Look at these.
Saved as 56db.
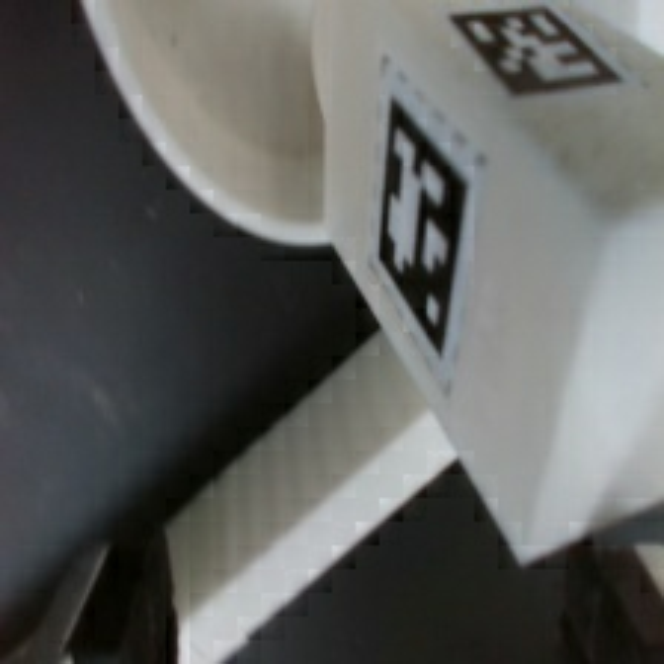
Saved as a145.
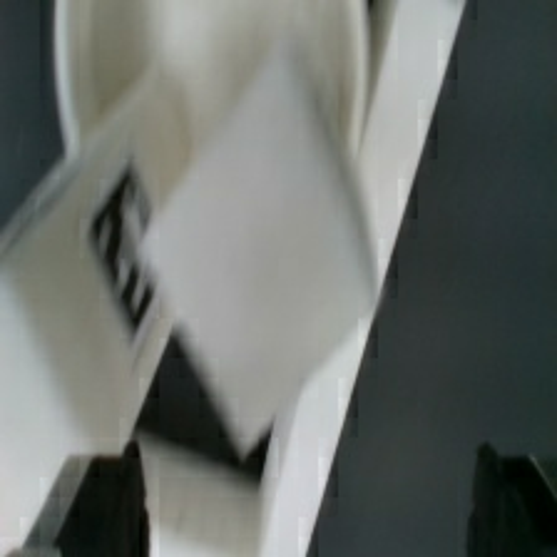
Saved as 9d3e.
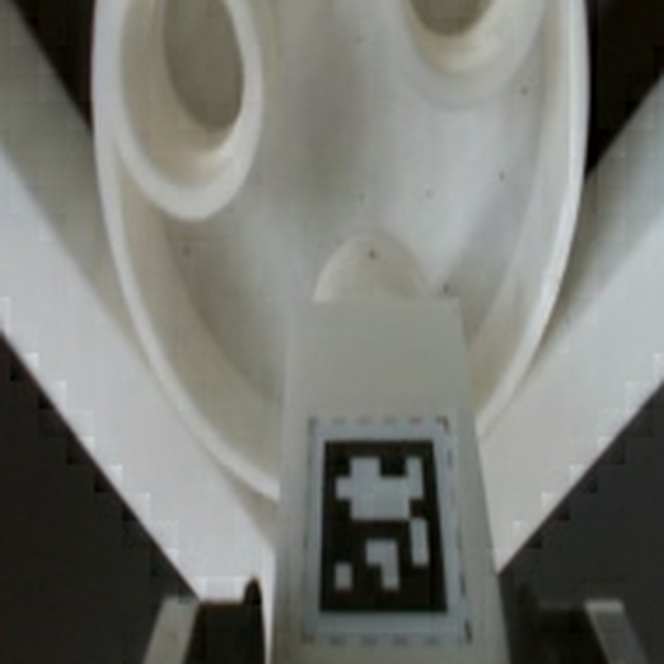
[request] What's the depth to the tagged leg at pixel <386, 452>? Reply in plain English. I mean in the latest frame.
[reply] The camera is 0.082 m from the tagged leg at pixel <386, 452>.
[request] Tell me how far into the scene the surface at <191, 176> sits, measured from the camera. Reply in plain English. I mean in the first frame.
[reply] Roughly 0.099 m.
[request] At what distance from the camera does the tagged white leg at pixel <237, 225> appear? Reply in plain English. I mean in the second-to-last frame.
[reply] 0.075 m or so.
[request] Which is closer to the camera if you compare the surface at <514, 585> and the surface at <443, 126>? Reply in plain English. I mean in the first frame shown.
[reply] The surface at <443, 126> is closer to the camera.
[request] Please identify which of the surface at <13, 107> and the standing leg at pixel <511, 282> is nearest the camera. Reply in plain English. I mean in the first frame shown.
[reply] It's the standing leg at pixel <511, 282>.
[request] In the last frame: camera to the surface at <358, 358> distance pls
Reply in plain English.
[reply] Looks like 0.090 m.
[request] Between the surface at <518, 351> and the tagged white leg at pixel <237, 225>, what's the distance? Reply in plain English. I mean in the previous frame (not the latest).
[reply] They're about 0.178 m apart.
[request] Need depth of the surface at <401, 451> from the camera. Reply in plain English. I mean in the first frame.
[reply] Estimated at 0.159 m.
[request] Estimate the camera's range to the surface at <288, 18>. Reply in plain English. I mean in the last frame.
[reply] Looks like 0.131 m.
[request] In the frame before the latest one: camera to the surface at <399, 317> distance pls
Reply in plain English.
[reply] Estimated at 0.190 m.
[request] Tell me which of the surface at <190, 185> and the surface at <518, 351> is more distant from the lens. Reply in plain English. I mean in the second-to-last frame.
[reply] Looks like the surface at <518, 351>.
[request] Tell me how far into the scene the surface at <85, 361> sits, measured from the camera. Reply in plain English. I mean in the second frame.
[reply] About 0.092 m.
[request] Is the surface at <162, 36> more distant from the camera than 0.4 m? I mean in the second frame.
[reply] no
